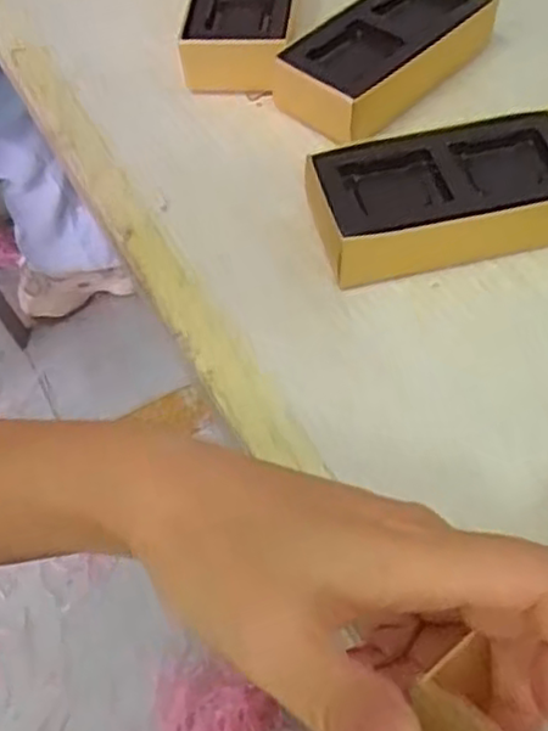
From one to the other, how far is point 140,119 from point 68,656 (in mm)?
780

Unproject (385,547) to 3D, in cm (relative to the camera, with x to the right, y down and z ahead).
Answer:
(2.9, 4.7, 20.9)

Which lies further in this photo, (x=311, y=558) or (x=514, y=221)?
(x=514, y=221)

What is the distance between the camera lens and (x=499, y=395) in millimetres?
313

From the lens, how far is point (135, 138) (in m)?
0.415

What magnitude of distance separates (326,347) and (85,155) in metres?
0.174

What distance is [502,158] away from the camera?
346mm

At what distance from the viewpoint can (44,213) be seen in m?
1.055

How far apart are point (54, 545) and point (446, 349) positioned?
0.170m

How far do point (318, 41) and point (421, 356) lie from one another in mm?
178

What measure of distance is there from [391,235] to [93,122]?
0.188 metres

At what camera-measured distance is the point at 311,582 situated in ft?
0.663

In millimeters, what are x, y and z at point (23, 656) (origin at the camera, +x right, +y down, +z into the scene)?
(-304, 354, 1005)

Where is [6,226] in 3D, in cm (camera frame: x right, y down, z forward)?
(-44.7, -23.3, 134.6)

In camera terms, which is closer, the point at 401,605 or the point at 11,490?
the point at 401,605

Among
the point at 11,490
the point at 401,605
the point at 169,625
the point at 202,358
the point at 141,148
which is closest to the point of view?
the point at 401,605

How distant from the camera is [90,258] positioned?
3.620ft

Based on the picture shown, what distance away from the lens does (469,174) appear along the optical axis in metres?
0.344

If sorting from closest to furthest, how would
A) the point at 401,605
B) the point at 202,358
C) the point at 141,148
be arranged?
1. the point at 401,605
2. the point at 202,358
3. the point at 141,148

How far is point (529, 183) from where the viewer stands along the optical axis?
0.336 metres

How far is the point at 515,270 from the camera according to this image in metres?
0.348

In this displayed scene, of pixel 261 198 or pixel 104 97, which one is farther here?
pixel 104 97

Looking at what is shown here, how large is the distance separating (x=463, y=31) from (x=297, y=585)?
308 millimetres
